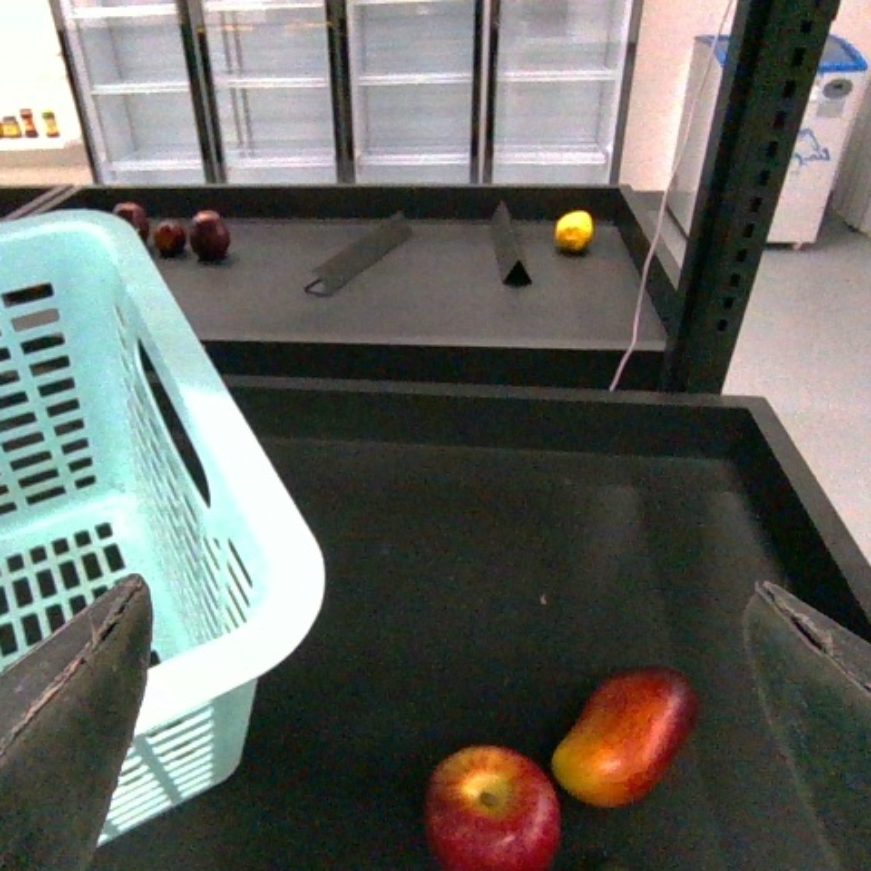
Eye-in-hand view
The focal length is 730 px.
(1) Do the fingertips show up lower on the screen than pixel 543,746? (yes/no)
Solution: No.
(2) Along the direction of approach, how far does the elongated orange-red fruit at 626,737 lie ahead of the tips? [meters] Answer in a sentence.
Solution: Projected onto the approach axis, the distance from the fingertips to the elongated orange-red fruit at 626,737 comes to 0.229 m.
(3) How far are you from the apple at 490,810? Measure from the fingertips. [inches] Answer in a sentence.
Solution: From the fingertips, the distance to the apple at 490,810 comes to 14.4 in.
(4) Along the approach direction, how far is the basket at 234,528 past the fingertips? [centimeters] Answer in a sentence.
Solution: Only counting the approach direction, the basket at 234,528 is forward of the fingertip plane by 13.4 cm.
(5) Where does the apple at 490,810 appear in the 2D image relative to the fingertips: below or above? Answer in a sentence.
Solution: In the 2D image, the apple at 490,810 is below the fingertips.
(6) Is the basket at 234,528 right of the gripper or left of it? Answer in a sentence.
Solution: Horizontally, the basket at 234,528 is offset from the gripper to the left.
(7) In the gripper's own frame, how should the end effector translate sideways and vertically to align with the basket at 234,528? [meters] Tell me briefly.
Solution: The gripper should go 0.064 m left and 0.087 m down.
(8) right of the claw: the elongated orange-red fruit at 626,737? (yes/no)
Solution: Yes
